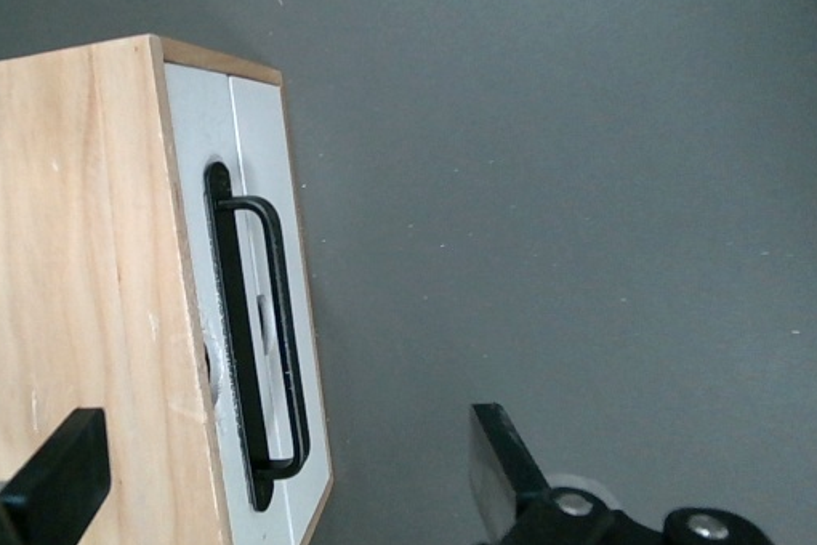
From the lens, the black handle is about 34.1 centimetres away.
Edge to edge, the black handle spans 3.8 centimetres.
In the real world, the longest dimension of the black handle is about 16.3 centimetres.
